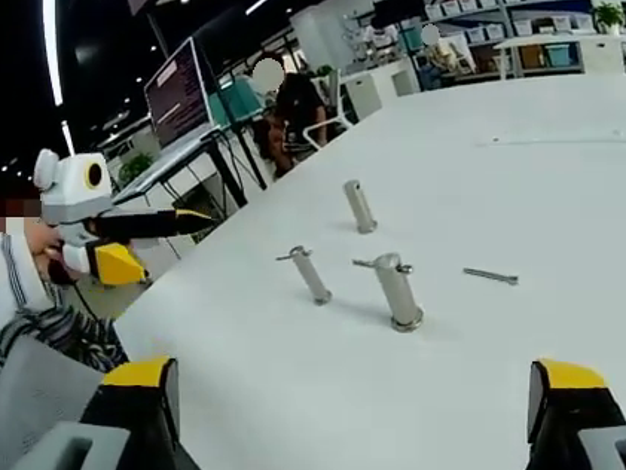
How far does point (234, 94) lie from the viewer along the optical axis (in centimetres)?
178.1

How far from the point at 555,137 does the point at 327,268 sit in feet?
1.354

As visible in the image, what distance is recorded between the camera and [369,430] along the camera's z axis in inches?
6.84

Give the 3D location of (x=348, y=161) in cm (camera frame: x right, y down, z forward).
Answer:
(7.5, -15.5, 65.0)

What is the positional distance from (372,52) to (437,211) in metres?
4.647

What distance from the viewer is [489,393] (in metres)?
0.156

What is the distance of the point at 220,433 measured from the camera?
213mm

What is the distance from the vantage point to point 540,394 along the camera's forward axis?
67 mm

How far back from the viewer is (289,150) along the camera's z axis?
2.351 meters

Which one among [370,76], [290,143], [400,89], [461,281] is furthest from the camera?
[400,89]

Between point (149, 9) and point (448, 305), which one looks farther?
point (149, 9)

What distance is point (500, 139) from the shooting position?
0.448m

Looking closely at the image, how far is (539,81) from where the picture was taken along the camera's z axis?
0.679 metres

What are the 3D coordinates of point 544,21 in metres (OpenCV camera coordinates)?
(3.346, -3.156, 2.867)

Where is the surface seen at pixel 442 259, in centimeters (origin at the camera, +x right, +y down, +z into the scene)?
(12.2, 2.4, 28.1)

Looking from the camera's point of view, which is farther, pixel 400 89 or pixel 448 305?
pixel 400 89

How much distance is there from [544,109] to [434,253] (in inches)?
19.31

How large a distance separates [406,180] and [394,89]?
3462 mm

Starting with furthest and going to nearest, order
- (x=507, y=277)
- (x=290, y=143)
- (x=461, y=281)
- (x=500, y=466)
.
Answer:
(x=290, y=143) > (x=461, y=281) > (x=507, y=277) > (x=500, y=466)

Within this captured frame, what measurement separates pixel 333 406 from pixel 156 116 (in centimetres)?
95.1

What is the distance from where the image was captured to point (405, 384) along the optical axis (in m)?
0.192

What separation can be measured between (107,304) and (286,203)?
2982 millimetres

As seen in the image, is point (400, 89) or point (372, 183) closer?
point (372, 183)
